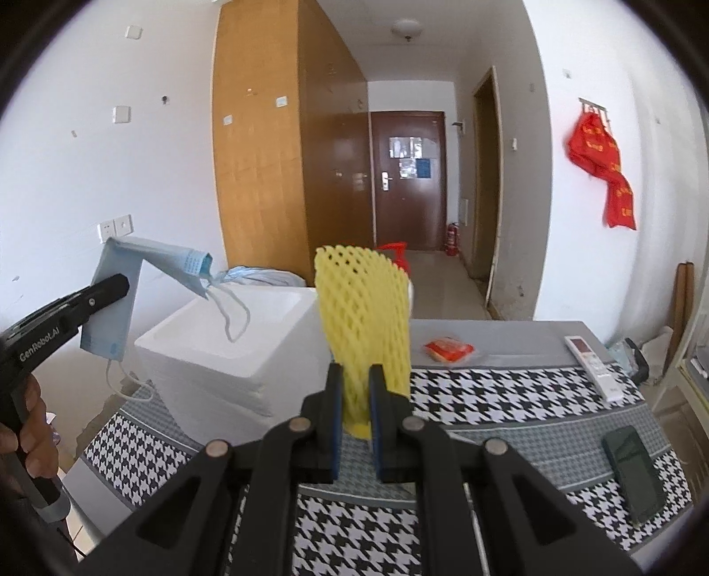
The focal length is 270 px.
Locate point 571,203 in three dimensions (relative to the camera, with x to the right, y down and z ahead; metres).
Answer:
(1.070, -0.485, 0.954)

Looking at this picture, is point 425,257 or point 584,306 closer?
point 584,306

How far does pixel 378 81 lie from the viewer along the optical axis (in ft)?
9.418

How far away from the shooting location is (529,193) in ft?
4.019

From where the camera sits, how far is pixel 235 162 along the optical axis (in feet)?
4.323

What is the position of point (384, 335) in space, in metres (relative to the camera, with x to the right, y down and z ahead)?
(0.014, 0.016, 0.124)

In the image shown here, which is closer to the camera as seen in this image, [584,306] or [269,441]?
[269,441]

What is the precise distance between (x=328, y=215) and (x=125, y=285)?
170.4cm

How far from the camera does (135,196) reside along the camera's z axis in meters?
0.851

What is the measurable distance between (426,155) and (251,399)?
3.830 m

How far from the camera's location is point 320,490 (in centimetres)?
24.3

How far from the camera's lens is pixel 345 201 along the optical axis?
2201 millimetres

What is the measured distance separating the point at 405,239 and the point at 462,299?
1.719m

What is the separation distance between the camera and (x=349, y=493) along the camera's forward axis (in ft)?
0.785

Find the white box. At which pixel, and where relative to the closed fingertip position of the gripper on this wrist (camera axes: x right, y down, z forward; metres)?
[247,336], offset (-0.155, 0.014, 0.237)

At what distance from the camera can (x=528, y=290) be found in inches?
52.08

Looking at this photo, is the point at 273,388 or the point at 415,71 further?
the point at 415,71

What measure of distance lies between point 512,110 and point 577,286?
117.5 centimetres
